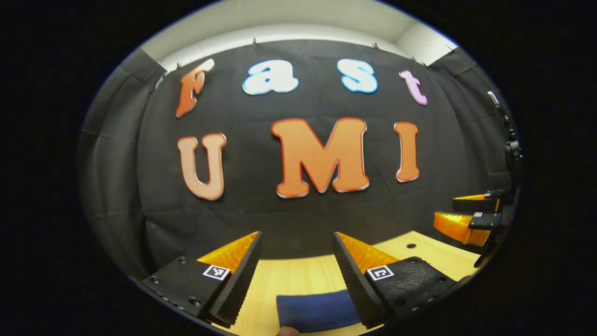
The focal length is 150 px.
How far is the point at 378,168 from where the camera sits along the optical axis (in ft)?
2.25

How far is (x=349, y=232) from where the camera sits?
702 millimetres

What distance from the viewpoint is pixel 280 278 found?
23.09 inches

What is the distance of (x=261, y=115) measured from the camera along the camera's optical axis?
650mm

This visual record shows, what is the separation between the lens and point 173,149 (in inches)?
24.92

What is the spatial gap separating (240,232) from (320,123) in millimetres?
737

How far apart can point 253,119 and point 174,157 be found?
53.0 centimetres

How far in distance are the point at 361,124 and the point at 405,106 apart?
43.6 centimetres

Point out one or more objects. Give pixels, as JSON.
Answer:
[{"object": "folded dark blue denim jeans", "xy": [317, 312]}]

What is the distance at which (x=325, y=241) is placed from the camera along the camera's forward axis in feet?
2.42

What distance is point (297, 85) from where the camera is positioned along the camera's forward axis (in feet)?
2.13

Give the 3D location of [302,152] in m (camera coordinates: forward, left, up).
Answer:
(0.643, -0.023, 0.088)

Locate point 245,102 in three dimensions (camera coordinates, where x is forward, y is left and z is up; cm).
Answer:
(63.3, 25.4, 38.1)

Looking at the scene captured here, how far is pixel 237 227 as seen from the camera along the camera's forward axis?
2.246ft

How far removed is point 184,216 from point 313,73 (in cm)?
118.3
